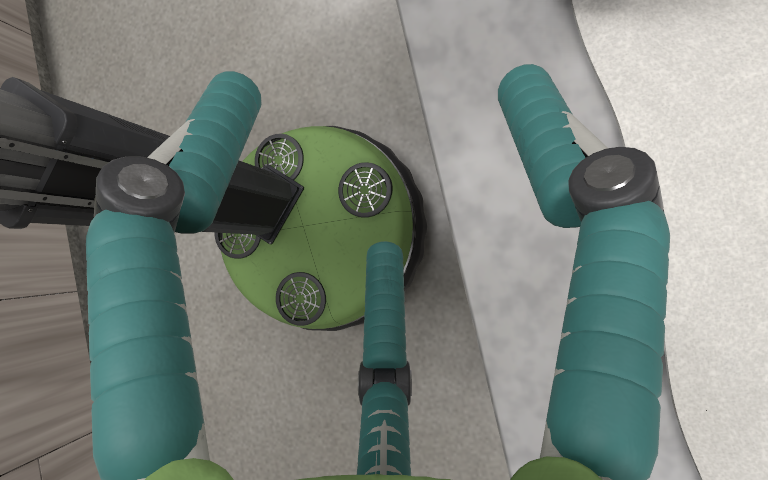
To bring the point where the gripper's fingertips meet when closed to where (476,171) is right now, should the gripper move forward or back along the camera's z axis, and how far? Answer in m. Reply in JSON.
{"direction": "forward", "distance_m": 0.237}

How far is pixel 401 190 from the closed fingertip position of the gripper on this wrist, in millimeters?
967

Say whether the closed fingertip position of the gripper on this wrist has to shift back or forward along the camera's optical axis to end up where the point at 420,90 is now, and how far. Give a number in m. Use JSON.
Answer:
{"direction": "forward", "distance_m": 0.249}

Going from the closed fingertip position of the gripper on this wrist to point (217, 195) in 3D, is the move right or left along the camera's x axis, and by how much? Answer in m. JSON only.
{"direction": "left", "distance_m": 0.034}

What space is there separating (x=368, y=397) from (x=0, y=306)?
150.7 cm

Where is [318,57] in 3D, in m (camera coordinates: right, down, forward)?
(-0.207, -0.576, 1.360)

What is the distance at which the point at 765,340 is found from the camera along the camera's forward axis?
0.314 meters

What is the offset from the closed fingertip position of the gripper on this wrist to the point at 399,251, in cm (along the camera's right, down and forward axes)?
(0.7, 2.4, 3.3)

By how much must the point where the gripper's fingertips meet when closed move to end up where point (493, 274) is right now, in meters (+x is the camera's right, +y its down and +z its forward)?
(0.093, 0.049, 0.232)

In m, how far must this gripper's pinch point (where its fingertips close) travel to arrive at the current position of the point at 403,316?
0.049

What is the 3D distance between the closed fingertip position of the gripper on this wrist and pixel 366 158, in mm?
965

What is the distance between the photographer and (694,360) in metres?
0.322

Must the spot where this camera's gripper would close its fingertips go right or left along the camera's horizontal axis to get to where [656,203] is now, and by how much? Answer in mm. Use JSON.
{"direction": "right", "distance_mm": 47}

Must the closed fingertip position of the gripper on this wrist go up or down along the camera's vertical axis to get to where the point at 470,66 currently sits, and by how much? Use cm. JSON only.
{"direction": "up", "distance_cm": 12.8}

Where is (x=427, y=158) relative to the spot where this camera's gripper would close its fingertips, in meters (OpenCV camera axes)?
(0.130, -0.222, 1.151)

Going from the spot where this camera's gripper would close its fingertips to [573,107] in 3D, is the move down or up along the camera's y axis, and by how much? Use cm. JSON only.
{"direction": "up", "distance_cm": 8.7}

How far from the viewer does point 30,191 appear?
1.623ft

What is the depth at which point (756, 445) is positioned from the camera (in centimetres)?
31.4

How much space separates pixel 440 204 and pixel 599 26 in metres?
0.930

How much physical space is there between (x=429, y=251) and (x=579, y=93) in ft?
3.079
